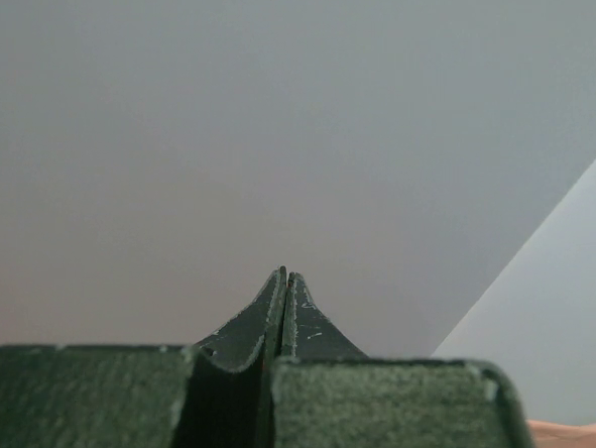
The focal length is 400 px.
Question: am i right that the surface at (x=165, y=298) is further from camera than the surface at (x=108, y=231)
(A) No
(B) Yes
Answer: (B)

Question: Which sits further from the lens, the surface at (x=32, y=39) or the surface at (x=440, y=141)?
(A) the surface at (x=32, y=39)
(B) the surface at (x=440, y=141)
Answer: (B)

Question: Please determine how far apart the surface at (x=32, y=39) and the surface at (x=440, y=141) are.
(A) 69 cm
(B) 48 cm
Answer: (B)

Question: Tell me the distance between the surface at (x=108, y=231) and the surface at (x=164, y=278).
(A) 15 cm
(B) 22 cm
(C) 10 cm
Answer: (C)

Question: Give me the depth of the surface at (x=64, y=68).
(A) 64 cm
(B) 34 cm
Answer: (B)

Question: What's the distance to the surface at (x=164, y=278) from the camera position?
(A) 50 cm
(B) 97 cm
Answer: (A)

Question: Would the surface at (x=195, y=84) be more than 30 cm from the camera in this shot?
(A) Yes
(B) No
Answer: (A)

